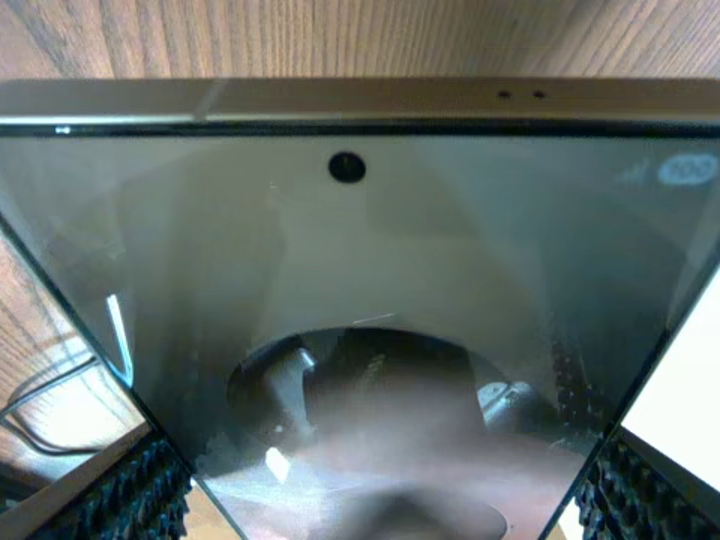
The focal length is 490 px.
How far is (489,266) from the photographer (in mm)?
59

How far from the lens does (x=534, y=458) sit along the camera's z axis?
0.286ft

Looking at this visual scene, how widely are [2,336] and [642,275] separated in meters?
0.338

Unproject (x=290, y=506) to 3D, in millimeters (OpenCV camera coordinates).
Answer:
(-15, 51, 107)

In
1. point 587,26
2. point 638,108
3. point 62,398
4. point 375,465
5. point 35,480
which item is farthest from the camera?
point 35,480

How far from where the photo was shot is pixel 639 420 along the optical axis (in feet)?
2.265

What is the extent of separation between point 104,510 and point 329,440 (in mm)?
36

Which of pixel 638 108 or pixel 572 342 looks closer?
pixel 638 108

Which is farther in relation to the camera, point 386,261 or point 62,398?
point 62,398

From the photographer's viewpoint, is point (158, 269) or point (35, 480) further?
point (35, 480)

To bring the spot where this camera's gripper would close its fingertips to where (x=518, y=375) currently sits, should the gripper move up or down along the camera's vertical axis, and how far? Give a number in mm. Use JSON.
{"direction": "up", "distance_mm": 18}

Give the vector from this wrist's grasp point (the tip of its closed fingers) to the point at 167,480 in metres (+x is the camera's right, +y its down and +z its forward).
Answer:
(-0.042, 0.006, 0.000)

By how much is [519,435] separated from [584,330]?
27 millimetres

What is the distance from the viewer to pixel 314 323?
0.226 ft

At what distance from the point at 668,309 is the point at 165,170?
0.064m

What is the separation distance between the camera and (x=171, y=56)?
18.1 centimetres

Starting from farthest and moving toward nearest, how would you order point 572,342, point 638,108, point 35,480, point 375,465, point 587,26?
point 35,480, point 587,26, point 375,465, point 572,342, point 638,108

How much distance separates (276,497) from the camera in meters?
0.104

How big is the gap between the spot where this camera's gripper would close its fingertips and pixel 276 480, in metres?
0.024

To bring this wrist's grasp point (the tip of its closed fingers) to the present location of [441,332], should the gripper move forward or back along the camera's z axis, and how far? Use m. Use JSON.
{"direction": "back", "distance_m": 0.027}

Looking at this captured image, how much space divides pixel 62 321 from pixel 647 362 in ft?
1.037

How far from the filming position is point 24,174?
56 mm

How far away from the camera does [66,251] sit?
0.063 m

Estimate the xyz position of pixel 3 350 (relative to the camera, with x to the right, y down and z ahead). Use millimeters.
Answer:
(-212, 48, 304)

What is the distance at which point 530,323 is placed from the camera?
66 mm

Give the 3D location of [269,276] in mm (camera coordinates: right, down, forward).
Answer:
(-11, 1, 63)

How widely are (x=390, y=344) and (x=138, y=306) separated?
3.5 cm
